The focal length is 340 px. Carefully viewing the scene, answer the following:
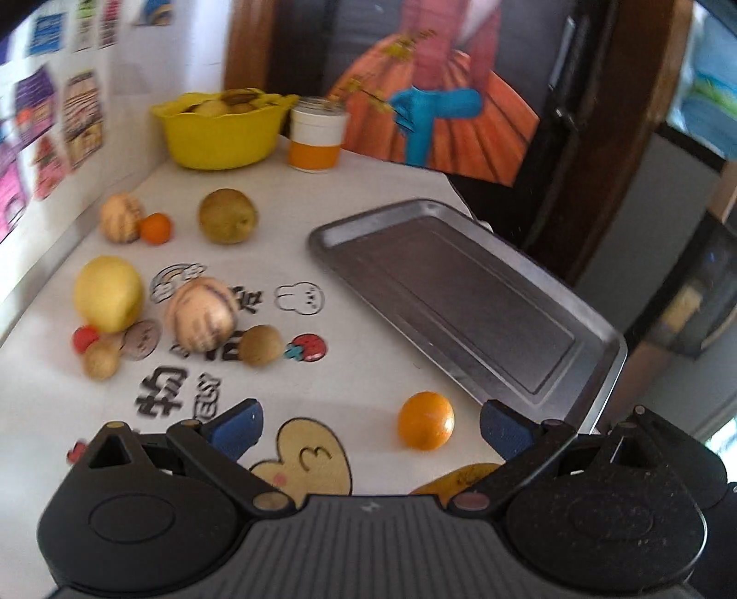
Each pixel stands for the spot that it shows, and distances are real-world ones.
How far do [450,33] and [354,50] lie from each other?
238 mm

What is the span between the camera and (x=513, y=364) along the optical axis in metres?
0.26

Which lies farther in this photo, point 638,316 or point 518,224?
point 518,224

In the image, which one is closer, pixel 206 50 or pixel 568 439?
pixel 568 439

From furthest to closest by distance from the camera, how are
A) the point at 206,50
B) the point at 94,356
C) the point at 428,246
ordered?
the point at 206,50
the point at 428,246
the point at 94,356

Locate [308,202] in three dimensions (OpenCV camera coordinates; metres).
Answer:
(-0.078, -0.145, 0.398)

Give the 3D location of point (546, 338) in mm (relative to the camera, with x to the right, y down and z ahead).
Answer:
(162, 17, 289)

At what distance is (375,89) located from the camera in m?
0.68

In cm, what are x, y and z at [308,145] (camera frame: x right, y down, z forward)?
(-8.9, -24.7, 43.4)

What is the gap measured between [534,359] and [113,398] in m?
0.32

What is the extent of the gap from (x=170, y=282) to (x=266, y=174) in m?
0.25

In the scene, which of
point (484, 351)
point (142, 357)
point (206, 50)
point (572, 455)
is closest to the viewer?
point (572, 455)

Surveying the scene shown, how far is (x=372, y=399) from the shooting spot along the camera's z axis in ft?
0.72

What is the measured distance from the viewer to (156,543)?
4.0 centimetres

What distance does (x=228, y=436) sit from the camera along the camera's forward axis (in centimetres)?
10.4

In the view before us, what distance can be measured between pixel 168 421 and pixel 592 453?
21.0cm

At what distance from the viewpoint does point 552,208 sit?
3.045 feet

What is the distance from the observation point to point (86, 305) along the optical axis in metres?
0.17

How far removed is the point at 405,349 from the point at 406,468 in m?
0.10

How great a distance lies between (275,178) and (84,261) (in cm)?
27.8

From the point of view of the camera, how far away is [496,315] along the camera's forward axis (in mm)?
300

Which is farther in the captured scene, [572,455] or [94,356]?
[94,356]

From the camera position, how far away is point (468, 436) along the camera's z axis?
0.21 m
